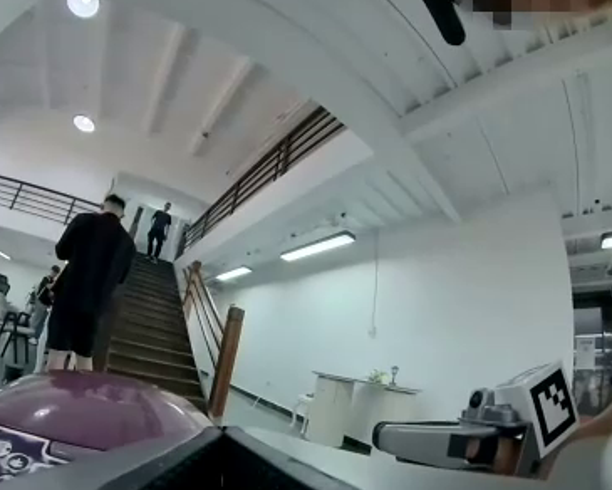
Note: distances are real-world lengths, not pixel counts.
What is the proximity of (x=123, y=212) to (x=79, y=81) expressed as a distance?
592.0 centimetres

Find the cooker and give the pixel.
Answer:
(77, 425)

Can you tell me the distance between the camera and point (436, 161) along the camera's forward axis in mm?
2251

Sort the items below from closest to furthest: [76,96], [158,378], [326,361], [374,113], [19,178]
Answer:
1. [374,113]
2. [158,378]
3. [326,361]
4. [19,178]
5. [76,96]

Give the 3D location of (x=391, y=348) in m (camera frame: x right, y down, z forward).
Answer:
(0.953, 1.041, 2.639)

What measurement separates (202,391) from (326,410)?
1482mm

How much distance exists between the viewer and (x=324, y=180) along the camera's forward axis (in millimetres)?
2423

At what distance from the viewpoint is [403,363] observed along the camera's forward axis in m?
2.466

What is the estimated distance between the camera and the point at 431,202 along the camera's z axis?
2826mm

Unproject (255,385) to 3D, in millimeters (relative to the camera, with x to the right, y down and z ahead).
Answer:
(-748, 2375, 3849)

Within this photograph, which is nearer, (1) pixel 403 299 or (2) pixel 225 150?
(1) pixel 403 299

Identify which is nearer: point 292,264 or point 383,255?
point 383,255

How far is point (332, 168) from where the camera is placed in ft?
7.843

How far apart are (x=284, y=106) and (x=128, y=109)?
3.993 metres

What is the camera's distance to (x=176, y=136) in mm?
6644

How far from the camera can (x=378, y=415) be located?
7.570ft

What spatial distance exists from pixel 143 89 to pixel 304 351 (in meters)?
6.687

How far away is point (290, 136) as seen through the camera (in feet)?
12.054
